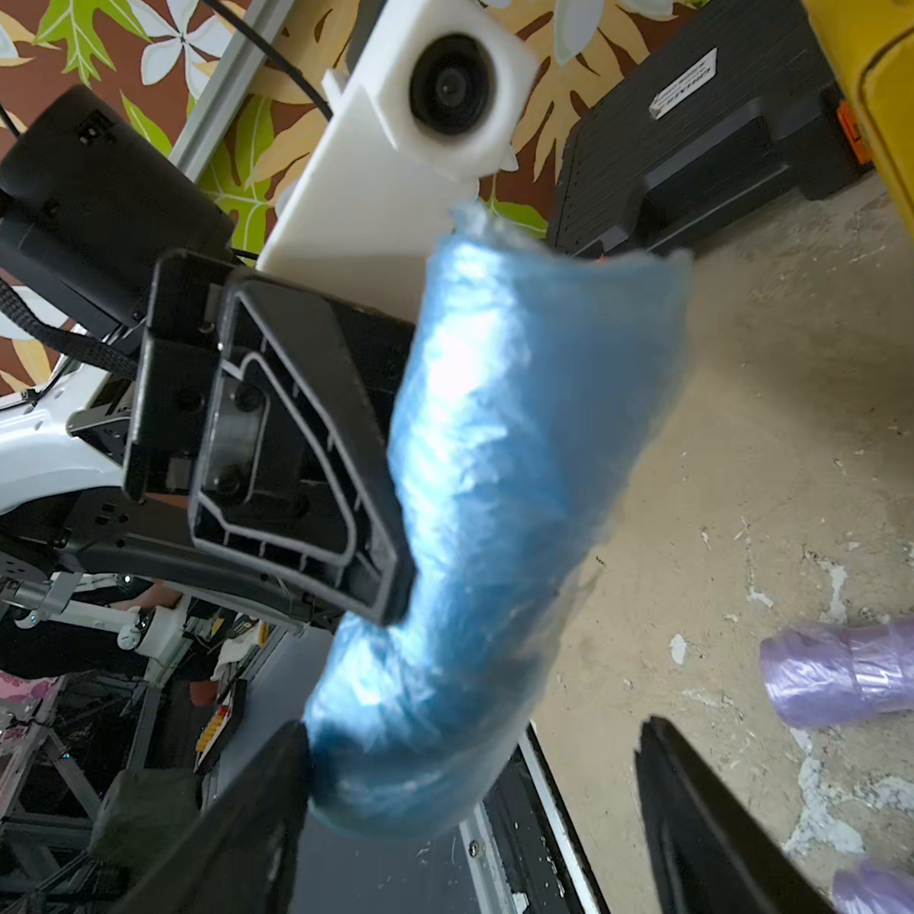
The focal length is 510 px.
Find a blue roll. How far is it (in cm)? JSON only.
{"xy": [537, 394], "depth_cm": 6.9}
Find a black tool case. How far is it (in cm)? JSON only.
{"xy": [659, 179], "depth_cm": 45.5}
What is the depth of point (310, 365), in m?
0.109
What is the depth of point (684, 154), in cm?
43.7
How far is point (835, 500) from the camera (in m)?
0.301
